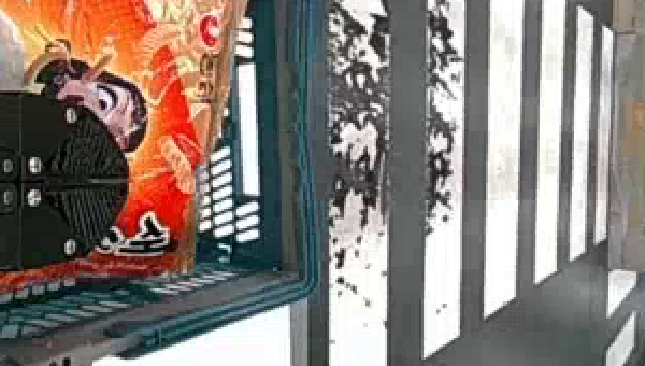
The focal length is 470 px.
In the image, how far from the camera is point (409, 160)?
217.4cm

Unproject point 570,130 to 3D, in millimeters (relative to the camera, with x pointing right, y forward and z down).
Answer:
(2106, 4213, -453)

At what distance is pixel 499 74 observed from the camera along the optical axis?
2.945 m

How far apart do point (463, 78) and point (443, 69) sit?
0.736 feet

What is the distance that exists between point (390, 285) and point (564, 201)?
2.722 meters

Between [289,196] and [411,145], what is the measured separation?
1.943m

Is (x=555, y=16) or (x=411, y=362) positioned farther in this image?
(x=555, y=16)

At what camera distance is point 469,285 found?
9.030 feet

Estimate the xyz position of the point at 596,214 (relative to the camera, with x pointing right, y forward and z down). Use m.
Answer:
(2.809, 5.115, 0.322)

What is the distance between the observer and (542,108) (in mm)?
3590

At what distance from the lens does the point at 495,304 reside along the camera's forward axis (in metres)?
3.073

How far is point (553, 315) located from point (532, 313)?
56.8cm

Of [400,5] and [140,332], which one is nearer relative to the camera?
[140,332]

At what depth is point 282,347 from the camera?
494 millimetres

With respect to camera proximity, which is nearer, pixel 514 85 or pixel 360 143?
pixel 360 143

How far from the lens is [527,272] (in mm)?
3523

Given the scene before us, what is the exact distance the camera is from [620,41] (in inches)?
213.97
